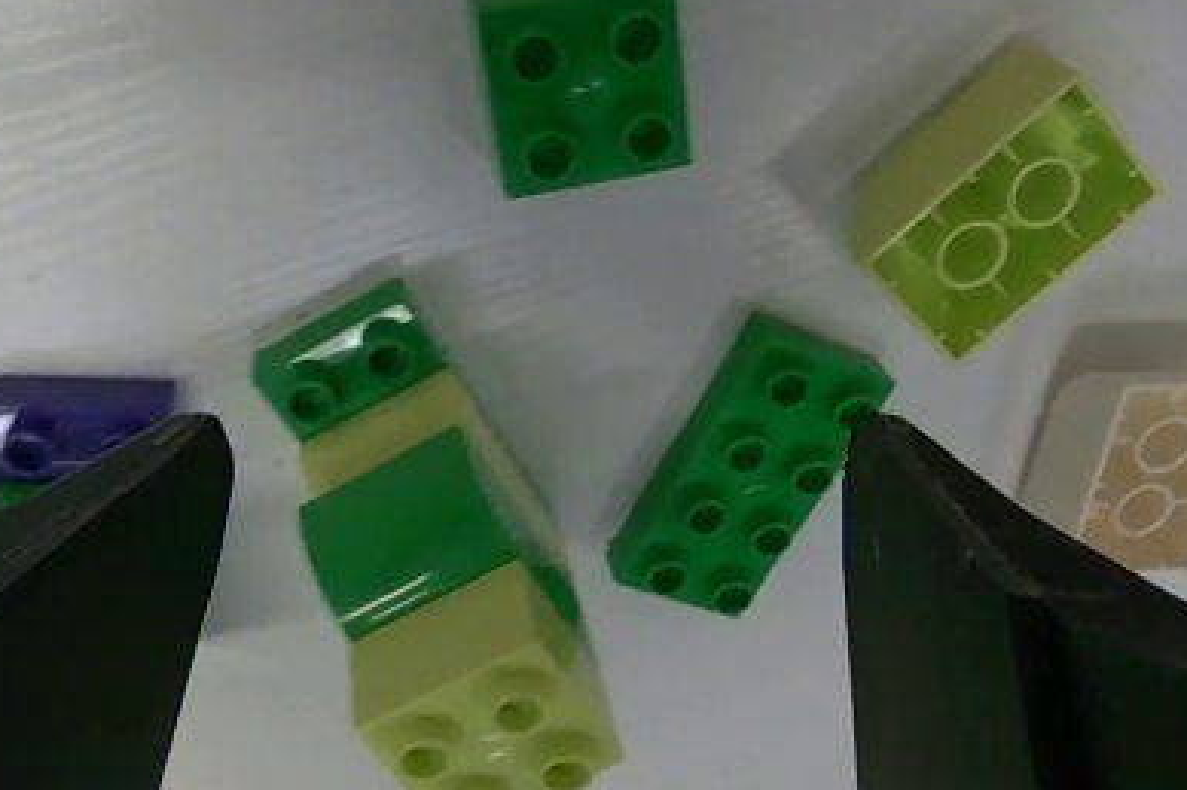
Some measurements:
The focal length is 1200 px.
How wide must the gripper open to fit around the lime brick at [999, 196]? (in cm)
Approximately 4.6 cm.
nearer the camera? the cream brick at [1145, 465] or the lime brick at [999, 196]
The lime brick.
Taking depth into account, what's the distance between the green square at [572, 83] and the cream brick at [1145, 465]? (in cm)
Approximately 14.5 cm.
